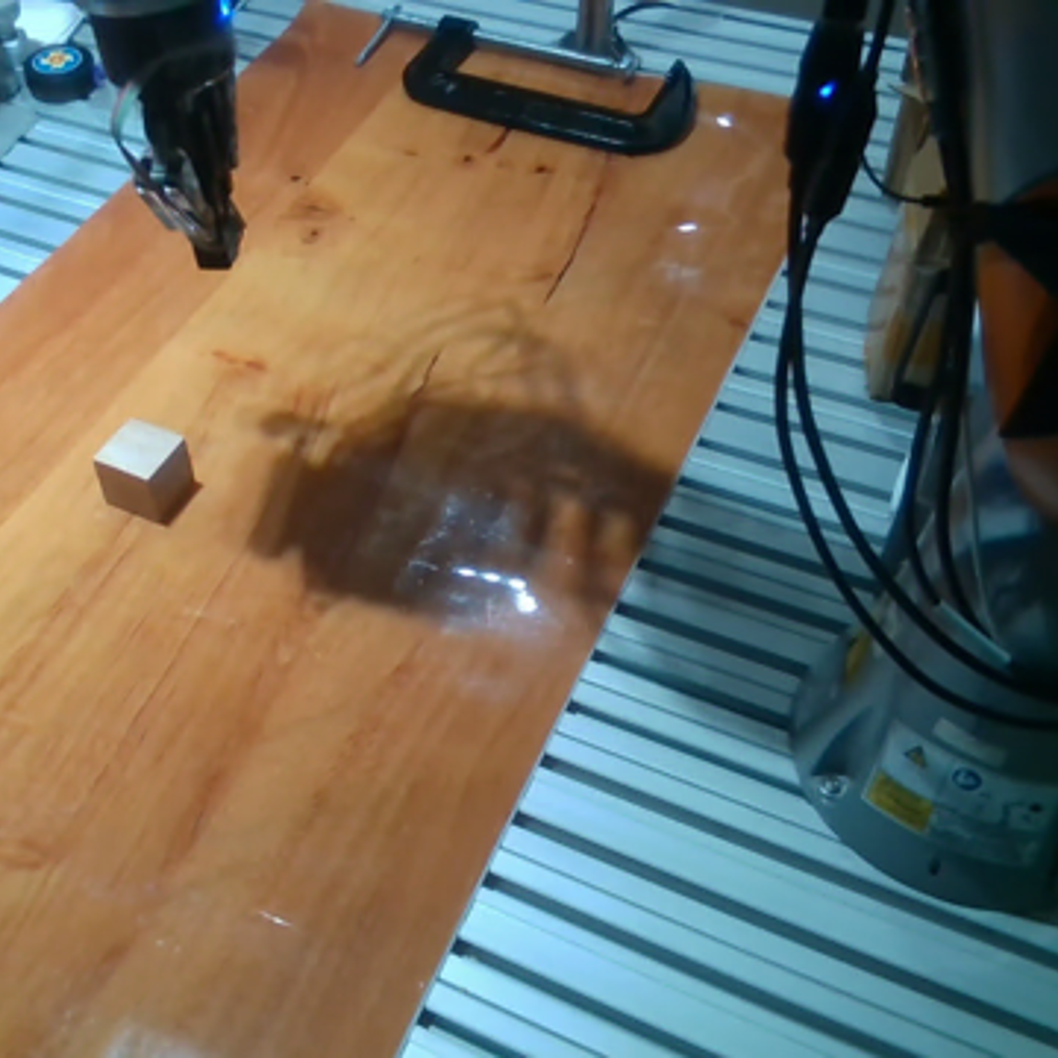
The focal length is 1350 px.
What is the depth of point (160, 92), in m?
0.737
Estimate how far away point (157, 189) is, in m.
0.753
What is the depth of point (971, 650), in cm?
66.9
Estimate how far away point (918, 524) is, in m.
0.707
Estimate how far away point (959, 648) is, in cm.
67.4
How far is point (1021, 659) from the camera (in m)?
0.657
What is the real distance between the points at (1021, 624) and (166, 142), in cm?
51.4
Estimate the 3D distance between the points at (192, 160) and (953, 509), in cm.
45.8
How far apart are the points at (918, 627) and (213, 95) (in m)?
0.489
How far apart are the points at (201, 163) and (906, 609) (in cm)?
46.5
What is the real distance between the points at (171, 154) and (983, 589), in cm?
49.0
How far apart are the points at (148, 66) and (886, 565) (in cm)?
47.8
